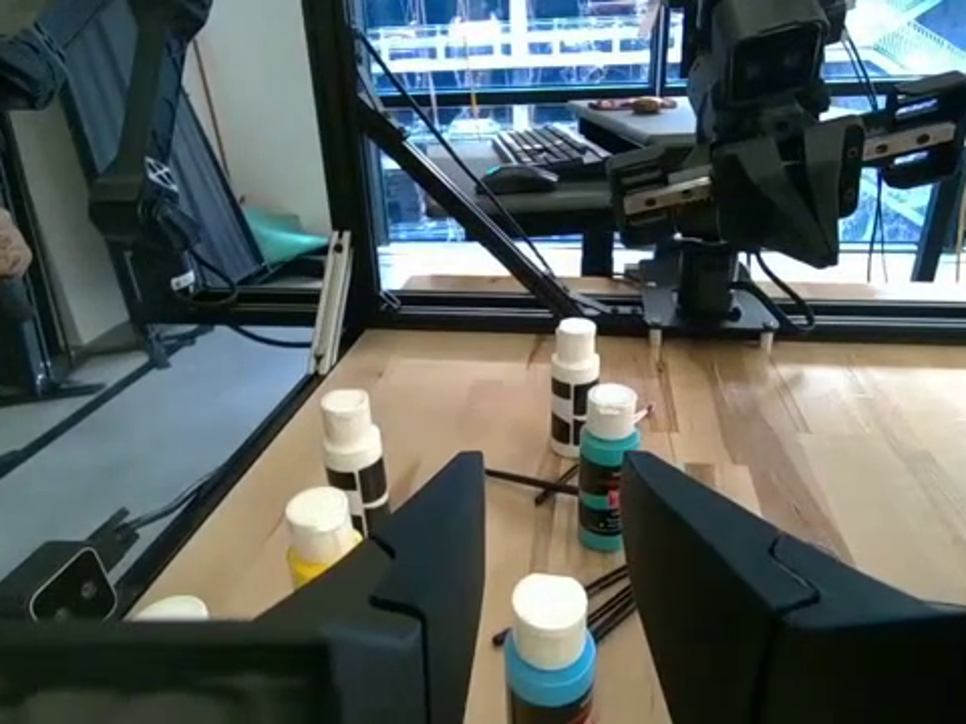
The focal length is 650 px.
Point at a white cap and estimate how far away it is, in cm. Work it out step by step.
Location: (552, 602)
Opposite edges: (549, 576), (549, 668)
Span in pixels = 668 − 576 = 92 px
Real span ≈ 3.1 cm
Depth = focal length × real span / span in pixels = 650 × 3.1 / 92 = 21.9 cm
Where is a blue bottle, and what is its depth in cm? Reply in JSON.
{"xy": [610, 435], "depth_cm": 35.9}
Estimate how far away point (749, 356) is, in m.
0.622
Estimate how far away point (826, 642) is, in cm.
5.0
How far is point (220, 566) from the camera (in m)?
0.391
